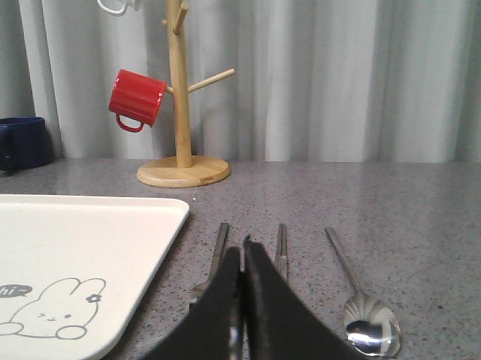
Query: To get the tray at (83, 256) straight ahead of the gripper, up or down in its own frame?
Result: down
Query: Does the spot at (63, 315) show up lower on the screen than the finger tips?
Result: yes
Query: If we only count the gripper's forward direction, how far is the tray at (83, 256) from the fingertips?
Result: 8.0in
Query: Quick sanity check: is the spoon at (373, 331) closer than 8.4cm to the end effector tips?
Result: no
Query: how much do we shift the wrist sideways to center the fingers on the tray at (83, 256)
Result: left: 5.9in
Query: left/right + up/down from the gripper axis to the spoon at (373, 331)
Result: right: 3.4in, then down: 4.6in
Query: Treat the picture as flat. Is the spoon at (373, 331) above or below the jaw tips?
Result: below
